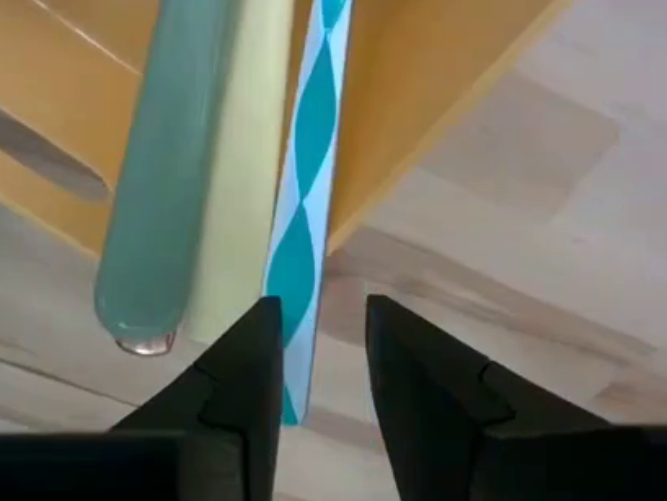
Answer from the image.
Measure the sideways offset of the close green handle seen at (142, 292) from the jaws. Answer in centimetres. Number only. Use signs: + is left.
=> +3.9
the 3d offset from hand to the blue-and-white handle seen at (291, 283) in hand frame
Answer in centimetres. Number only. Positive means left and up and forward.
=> [+0.9, +0.5, +0.9]
